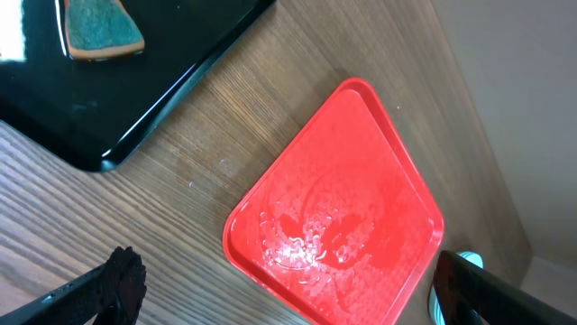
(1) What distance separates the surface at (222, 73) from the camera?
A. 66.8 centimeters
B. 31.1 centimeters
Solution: B.
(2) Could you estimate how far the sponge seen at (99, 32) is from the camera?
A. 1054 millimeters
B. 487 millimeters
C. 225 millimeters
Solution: C.
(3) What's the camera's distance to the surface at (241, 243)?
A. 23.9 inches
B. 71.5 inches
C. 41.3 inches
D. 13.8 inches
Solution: D.
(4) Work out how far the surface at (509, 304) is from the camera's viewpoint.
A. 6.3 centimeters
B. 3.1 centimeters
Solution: A.
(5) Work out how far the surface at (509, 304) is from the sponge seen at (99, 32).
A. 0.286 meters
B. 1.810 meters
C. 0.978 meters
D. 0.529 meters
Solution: A.
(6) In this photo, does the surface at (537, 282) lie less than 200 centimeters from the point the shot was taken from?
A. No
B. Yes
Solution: B.
